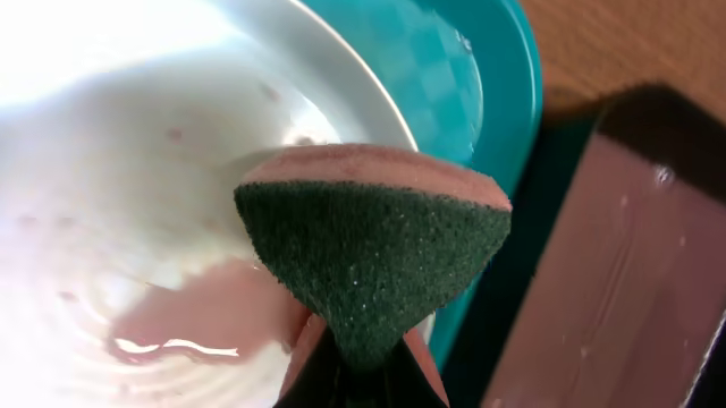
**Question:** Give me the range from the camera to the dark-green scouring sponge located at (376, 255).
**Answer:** 6.7 cm

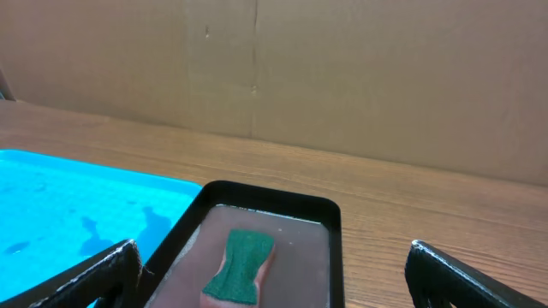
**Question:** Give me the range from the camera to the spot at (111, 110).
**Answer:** 72.2 cm

